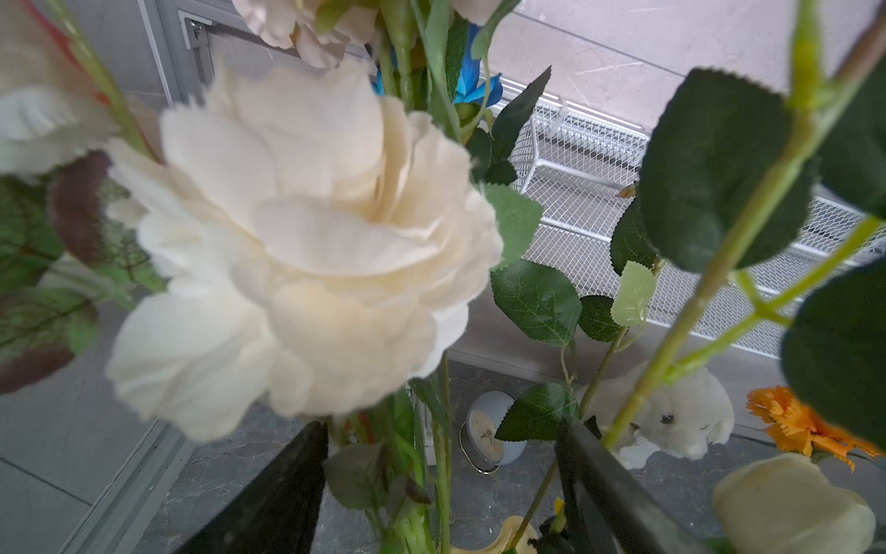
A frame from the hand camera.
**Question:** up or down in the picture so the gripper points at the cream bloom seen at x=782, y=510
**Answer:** down

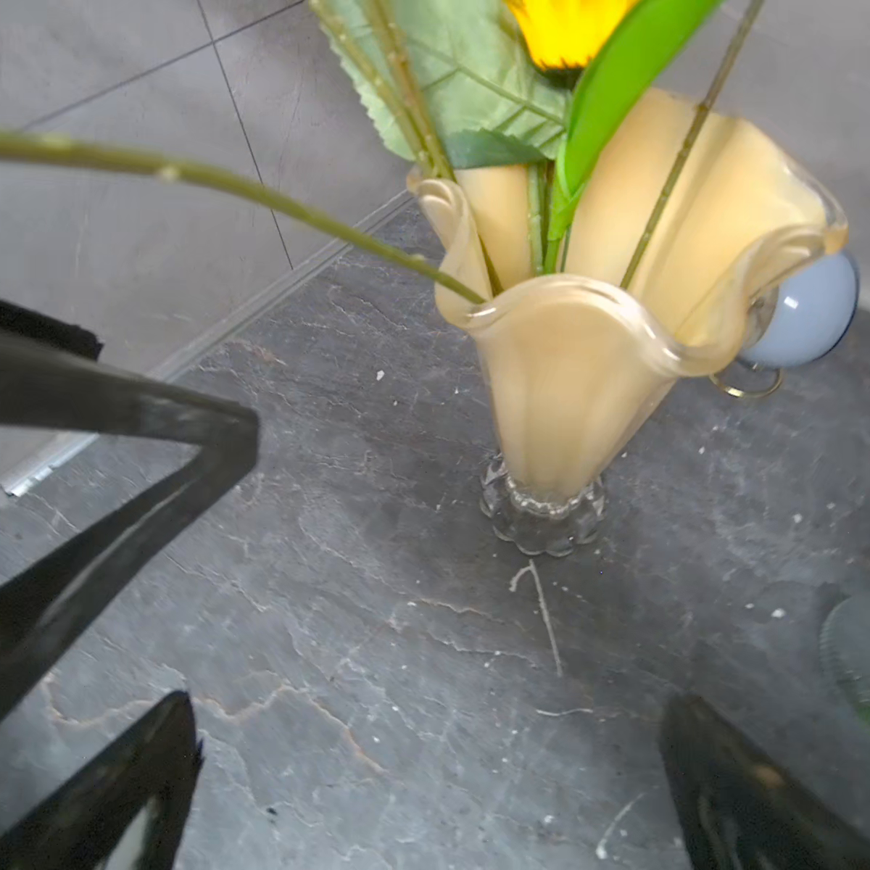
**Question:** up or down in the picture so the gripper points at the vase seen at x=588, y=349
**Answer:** up

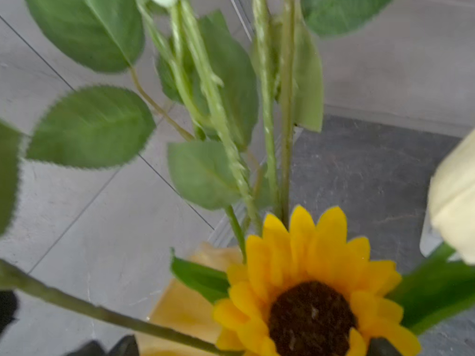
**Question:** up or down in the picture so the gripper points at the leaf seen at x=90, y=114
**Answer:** up

